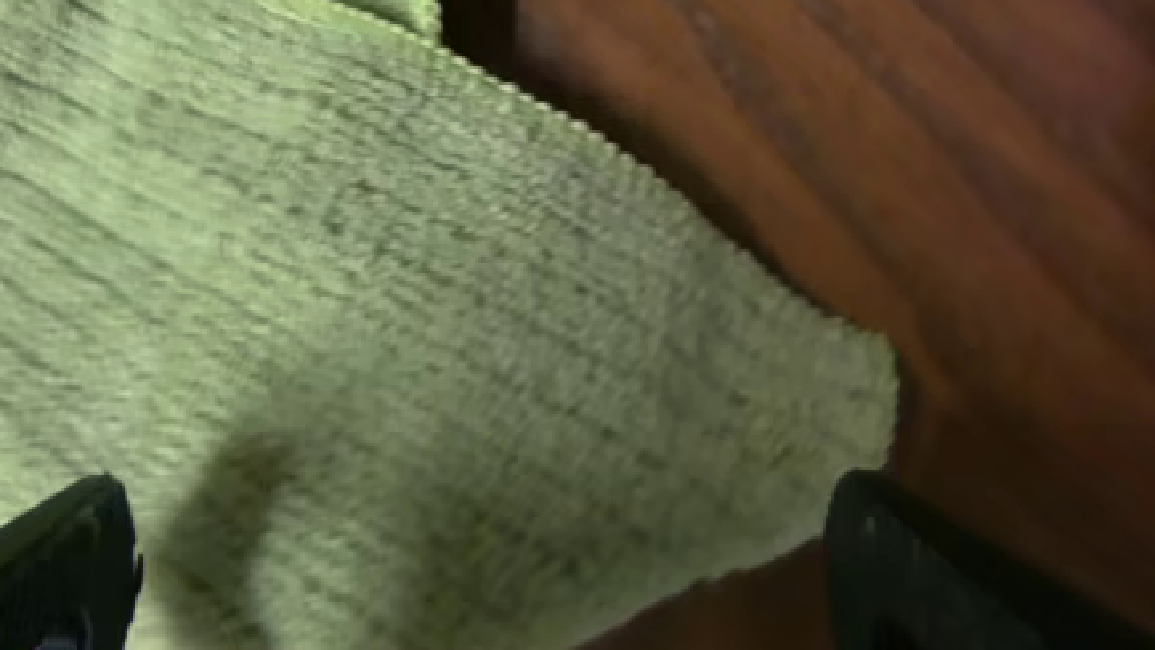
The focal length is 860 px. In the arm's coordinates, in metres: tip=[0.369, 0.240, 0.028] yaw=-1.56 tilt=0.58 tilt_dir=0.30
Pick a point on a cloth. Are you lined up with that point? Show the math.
Cloth: at (88, 202)
Where the gripper would land: (502, 498)
Offset right in the image ≈ -0.074 m
Offset up in the image ≈ 0.045 m
Image right, in the arm's axes = (cos(yaw), sin(yaw)) = (cos(-1.56), sin(-1.56)) = (0.011, -1.000)
Image up, in the arm's axes = (-sin(yaw), cos(yaw)) = (1.000, 0.011)
Move = offset right × image right + offset up × image up = -0.074 × (0.011, -1.000) + 0.045 × (1.000, 0.011) = (0.044, 0.074) m
Target = tip + move = (0.369, 0.240) + (0.044, 0.074) = (0.413, 0.314) m
Distance to move = √(0.044² + 0.074²) = 0.086 m
Lined up (within 0.02 m)? 0.086 ≥ 0.02, so no
